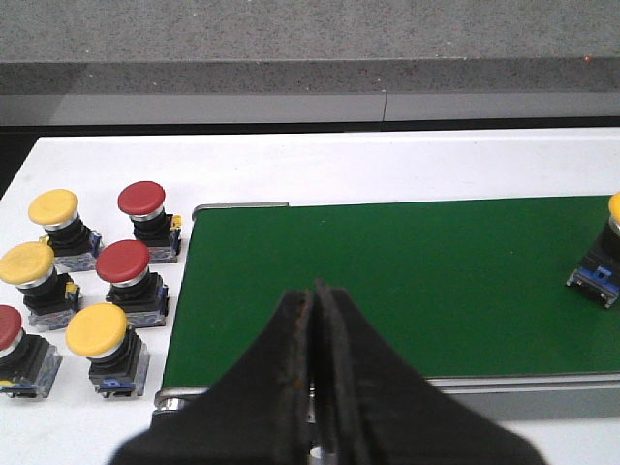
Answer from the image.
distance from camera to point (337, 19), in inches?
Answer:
21.9
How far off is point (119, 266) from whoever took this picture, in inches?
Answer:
13.5
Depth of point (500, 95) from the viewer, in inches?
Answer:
21.3
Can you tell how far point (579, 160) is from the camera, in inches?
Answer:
20.7
